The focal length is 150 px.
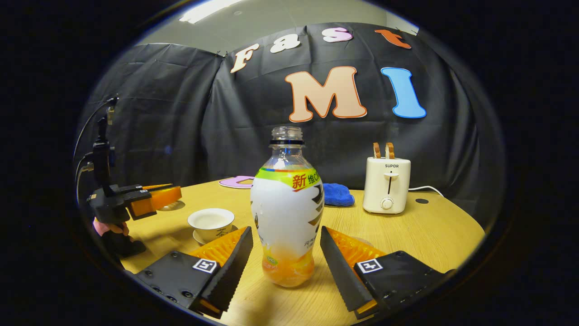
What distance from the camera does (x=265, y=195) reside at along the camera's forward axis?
0.373 ft

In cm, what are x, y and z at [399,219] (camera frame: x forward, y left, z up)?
(30.2, -31.3, -17.0)

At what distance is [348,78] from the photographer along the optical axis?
577 millimetres

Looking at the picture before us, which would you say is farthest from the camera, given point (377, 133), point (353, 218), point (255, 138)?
point (255, 138)

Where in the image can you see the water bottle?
(286, 213)

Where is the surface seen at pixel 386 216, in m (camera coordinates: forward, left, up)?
(0.336, -0.286, -0.167)

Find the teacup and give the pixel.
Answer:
(211, 222)

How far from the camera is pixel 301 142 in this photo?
12.8 centimetres

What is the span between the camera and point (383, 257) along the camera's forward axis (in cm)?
6.2

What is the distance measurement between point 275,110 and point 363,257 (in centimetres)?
85.6

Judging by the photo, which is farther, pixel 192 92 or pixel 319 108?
pixel 192 92

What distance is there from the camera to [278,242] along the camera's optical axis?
0.117 metres

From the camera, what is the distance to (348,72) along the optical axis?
1.859ft

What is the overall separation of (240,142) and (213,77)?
937 mm

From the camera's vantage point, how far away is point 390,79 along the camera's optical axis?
460mm

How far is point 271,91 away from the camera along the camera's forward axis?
78.6 cm

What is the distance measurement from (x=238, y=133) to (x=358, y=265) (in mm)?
1028

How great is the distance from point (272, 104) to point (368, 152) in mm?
614

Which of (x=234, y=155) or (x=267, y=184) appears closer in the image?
(x=267, y=184)
